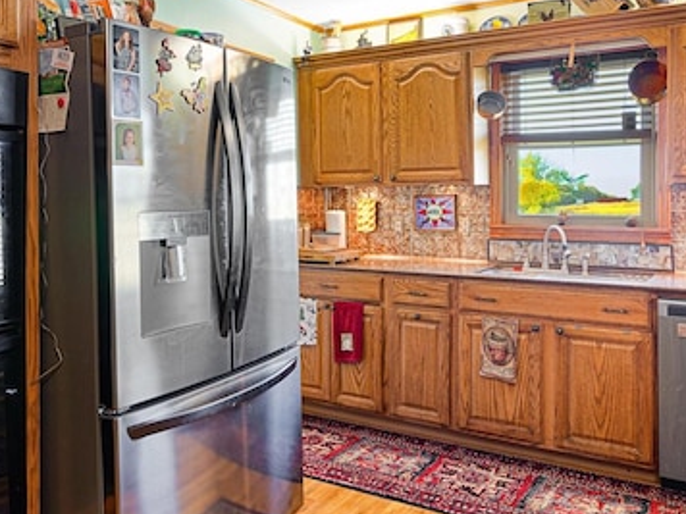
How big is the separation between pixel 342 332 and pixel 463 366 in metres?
0.72

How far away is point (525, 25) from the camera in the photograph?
11.0 ft

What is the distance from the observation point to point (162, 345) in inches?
74.2

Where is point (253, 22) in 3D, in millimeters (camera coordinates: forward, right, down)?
(3772, -566, -1483)

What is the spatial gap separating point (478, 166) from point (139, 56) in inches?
94.2

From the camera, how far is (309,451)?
3.41 metres

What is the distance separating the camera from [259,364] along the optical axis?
7.53 ft

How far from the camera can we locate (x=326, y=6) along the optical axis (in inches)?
154

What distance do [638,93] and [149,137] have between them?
2601mm

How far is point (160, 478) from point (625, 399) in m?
2.13

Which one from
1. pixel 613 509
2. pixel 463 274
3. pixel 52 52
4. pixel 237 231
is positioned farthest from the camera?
pixel 463 274

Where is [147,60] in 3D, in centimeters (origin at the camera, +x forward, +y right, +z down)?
(177, -58, -58)

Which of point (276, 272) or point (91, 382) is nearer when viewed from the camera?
point (91, 382)

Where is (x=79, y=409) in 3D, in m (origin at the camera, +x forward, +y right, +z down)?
(1.82, -0.76, 0.43)

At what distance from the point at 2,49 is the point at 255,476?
5.32 feet

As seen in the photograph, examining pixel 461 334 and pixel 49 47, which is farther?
pixel 461 334

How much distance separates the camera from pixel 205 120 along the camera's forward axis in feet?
6.50

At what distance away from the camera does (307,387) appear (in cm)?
386

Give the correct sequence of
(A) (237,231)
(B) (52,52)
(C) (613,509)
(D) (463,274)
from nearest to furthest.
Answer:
(B) (52,52), (A) (237,231), (C) (613,509), (D) (463,274)

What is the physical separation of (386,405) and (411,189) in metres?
1.38

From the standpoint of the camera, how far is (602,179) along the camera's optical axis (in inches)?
141

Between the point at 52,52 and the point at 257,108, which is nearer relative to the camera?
the point at 52,52

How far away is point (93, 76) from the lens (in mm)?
1691
